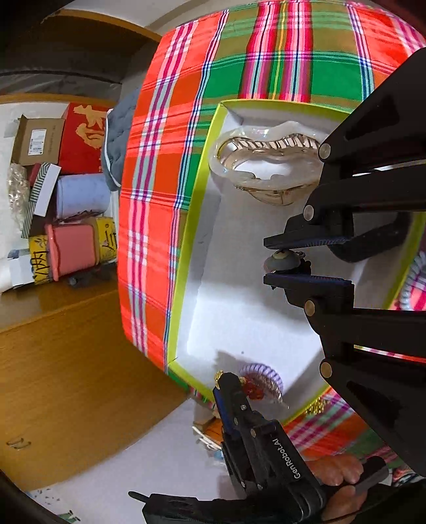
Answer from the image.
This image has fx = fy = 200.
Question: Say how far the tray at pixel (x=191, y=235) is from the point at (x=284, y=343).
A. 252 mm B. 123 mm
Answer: B.

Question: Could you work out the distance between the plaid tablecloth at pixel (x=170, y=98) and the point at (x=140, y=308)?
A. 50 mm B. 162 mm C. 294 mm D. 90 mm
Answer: C.

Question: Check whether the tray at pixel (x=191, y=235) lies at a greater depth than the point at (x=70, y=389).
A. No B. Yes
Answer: A.

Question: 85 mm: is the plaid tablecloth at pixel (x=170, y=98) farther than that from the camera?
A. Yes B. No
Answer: A.

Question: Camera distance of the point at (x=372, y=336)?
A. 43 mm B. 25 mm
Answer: A.

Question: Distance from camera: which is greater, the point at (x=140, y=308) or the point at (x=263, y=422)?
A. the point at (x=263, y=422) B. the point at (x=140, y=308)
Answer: B.

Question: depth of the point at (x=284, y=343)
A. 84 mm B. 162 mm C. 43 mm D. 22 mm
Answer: B.

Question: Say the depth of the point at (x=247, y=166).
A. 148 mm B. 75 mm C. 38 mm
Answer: A.

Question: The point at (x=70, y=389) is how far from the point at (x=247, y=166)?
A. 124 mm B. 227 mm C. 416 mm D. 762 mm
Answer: D.

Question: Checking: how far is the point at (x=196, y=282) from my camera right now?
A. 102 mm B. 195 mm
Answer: B.

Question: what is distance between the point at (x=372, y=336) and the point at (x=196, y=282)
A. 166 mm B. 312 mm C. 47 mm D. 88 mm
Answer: A.

